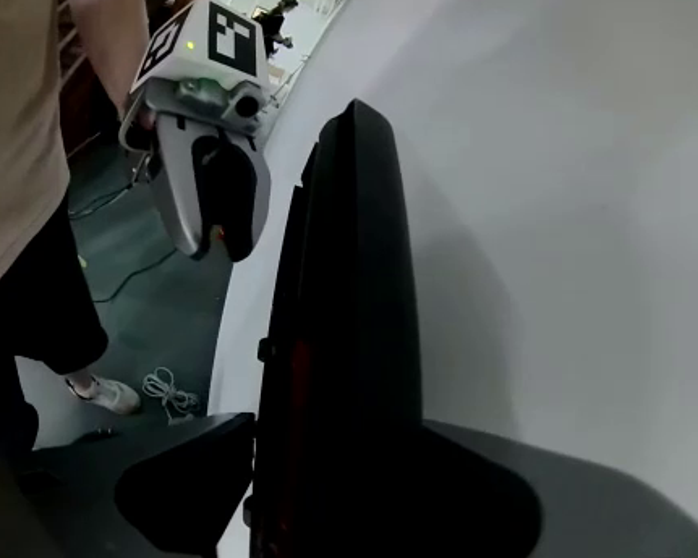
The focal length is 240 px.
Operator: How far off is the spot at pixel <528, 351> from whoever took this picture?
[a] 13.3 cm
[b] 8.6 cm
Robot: b
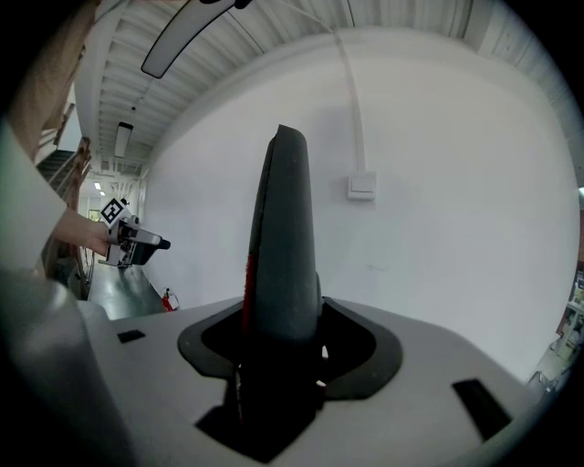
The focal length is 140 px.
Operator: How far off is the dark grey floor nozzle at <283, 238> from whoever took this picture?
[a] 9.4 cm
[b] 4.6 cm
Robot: a
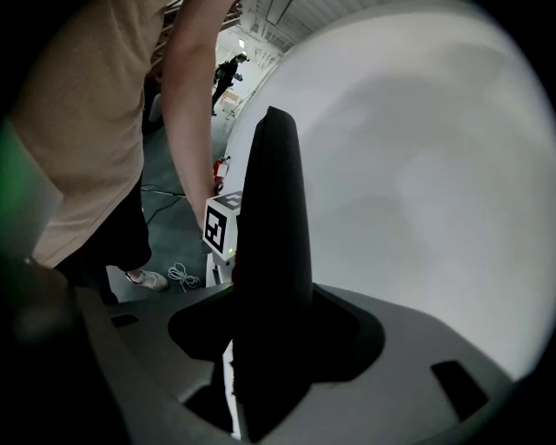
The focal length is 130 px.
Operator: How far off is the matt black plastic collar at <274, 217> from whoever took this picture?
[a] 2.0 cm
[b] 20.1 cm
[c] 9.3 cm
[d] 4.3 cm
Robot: c
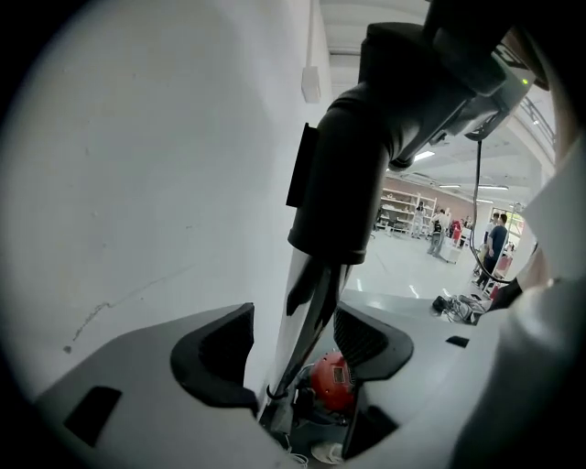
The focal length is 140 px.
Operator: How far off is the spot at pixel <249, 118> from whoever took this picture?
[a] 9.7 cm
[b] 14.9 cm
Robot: b
